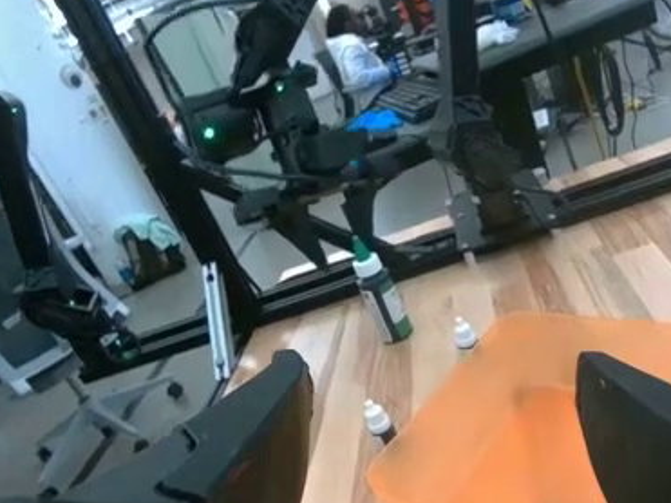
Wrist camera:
From the camera, how far is point column 595, row 299? In meters, please. A rough figure will do.
0.5 m
From the camera, how far is point column 60, row 375? In meters, please. A rough figure will do.
2.3 m
From the camera, how far is point column 143, row 382? In meters, please. A rough figure will do.
2.9 m
From the camera, how far is point column 132, row 422? In meters, please. A rough figure will do.
2.6 m
From the camera, how far is point column 17, row 469? In meters, please. A rough figure will do.
2.6 m
how far is it point column 17, row 469 to point column 143, row 382
In meters, please. A rough figure will do.
0.6 m
Q: distance between point column 60, row 375 and point column 595, row 299? In meters, please. A rough figure will do.
2.2 m
